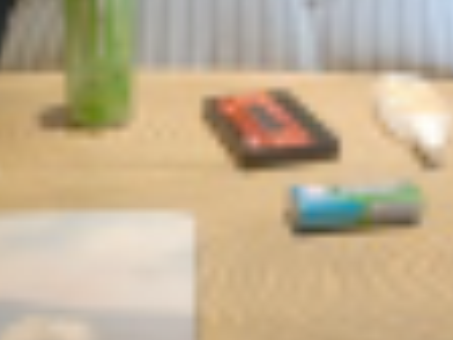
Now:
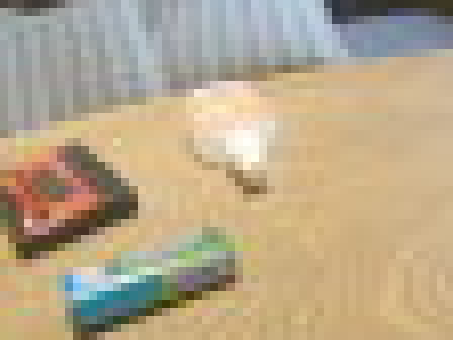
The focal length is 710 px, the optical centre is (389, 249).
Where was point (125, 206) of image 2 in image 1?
[328, 149]
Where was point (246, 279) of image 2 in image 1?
[425, 225]
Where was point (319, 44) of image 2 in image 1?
out of view
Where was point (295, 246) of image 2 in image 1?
out of view
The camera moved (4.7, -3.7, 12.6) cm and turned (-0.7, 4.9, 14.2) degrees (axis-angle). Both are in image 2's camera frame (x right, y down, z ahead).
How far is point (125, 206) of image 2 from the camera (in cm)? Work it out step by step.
Same point in image 1: (328, 149)
Lens distortion: too large to triangulate
Depth ≈ 39.3 cm
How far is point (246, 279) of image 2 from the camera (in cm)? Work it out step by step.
Same point in image 1: (425, 225)
Lens distortion: small
Corrected for the turn = (425, 225) rotated by (0.7, -4.9, -14.2) degrees = (357, 216)
Disparity in x = 357 - 246 = 111 px
Pixels from centre = 357 - 389 = -32 px
Depth = (focal length × move right - pixels from centre × move ahead) / disparity = (710 × 4.7 - (-32) × 12.6) / 111 = (3337 - (-403.2)) / 111 = 3740.2 / 111 = 33.7 cm
